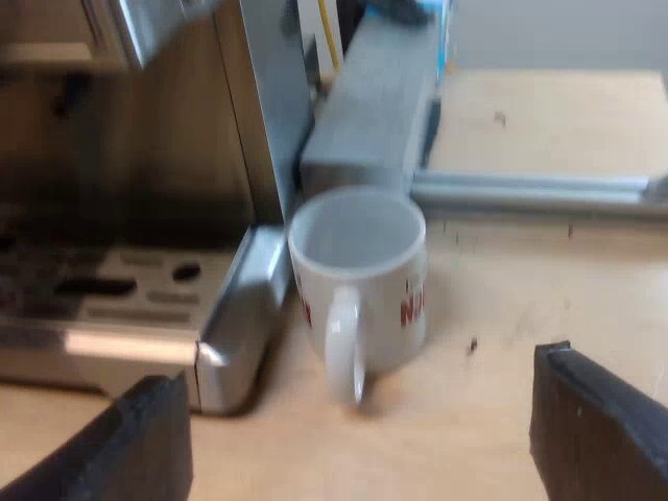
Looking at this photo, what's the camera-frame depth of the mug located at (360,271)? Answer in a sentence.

Relative to the camera, the mug located at (360,271) sits at a depth of 343 millimetres.

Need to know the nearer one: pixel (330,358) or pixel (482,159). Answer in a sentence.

From the camera's viewpoint, the closer of pixel (330,358) and pixel (482,159) is pixel (330,358).

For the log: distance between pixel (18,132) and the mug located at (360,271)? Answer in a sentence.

The segment joining pixel (18,132) and the mug located at (360,271) has a length of 272 millimetres.

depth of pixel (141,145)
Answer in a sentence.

The distance between the camera and pixel (141,145) comes out to 428 millimetres.

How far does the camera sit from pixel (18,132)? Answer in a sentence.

The estimated depth of pixel (18,132) from the camera is 444 millimetres.

